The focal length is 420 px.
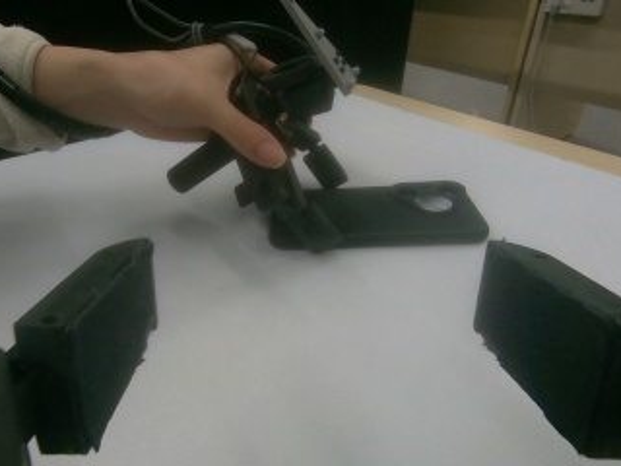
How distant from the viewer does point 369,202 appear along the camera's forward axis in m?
0.355

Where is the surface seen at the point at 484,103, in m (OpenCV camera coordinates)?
(0.874, -0.654, 2.205)

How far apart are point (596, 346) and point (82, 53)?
30.8cm

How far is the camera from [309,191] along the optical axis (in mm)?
379

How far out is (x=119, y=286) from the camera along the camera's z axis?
2.95 inches

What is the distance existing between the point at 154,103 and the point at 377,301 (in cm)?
19.2

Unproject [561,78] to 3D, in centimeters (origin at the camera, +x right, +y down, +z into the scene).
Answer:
(87.1, -53.8, 153.3)

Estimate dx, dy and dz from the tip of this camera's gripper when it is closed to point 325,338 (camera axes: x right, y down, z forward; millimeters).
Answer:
(8, 55, 135)

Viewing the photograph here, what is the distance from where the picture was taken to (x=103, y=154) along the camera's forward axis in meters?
0.470

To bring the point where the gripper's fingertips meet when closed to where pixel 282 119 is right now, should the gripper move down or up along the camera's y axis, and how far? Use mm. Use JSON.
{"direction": "up", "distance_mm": 86}

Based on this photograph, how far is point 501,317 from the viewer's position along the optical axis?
9.6 centimetres

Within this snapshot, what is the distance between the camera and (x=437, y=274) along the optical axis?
0.294 m

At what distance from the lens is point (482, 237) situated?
0.322 m

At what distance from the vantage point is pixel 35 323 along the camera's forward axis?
0.059 meters

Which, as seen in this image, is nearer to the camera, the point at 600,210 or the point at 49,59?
the point at 49,59

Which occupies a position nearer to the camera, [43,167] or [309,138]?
[309,138]

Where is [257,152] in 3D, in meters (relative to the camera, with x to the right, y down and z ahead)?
(-0.034, -0.050, 0.260)

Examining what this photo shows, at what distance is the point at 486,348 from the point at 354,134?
317 millimetres

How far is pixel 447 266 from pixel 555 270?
0.221 m

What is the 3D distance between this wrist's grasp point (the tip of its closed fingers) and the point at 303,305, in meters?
0.162

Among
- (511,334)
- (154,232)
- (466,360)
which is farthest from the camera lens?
(154,232)

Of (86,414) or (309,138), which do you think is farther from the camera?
(309,138)

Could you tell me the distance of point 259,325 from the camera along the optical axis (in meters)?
0.256

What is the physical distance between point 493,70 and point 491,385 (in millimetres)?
1744

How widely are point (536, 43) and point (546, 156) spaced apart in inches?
53.62

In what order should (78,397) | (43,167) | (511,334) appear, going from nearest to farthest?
(78,397)
(511,334)
(43,167)

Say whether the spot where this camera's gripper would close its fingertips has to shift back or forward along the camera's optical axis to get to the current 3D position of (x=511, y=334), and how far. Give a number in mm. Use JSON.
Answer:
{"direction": "back", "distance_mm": 20}
